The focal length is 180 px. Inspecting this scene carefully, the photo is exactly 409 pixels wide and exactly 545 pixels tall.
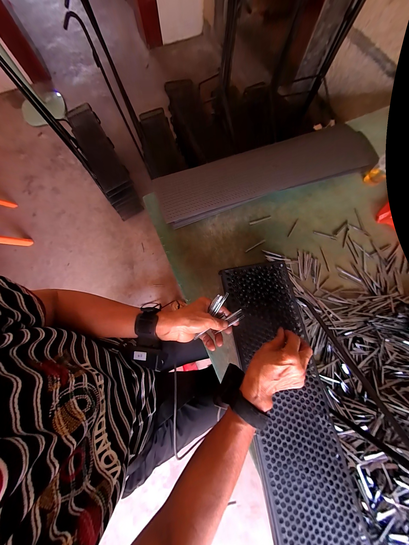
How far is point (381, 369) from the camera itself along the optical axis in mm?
375

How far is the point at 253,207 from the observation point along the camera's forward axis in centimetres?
50.9

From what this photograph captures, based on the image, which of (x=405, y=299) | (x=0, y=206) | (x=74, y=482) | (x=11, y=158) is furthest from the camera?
(x=11, y=158)

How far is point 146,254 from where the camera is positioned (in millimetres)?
1102

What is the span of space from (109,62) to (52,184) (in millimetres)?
976

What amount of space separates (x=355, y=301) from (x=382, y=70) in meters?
1.034

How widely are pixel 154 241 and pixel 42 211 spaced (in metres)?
0.744

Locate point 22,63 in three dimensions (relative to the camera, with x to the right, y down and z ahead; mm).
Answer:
(-1125, -1291, 1093)

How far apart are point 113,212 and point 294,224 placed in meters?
1.044

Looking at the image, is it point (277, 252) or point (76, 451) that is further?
point (277, 252)

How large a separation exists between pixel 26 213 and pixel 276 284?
1524mm

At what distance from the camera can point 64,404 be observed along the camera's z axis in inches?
7.81

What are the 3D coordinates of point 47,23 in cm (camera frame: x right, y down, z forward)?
(-122.8, -195.3, 138.7)

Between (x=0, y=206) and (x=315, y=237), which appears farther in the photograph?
(x=0, y=206)

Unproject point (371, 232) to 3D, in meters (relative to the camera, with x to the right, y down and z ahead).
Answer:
(0.469, -0.113, 0.496)

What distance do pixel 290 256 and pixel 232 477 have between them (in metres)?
0.440

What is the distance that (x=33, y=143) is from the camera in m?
1.231

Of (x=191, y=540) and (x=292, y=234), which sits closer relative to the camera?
(x=191, y=540)

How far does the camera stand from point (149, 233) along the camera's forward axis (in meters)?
1.096

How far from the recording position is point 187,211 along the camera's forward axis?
470 mm

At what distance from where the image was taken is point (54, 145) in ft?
3.994

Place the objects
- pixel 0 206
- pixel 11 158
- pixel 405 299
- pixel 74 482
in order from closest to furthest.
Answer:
pixel 74 482 → pixel 405 299 → pixel 0 206 → pixel 11 158

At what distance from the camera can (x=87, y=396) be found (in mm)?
222
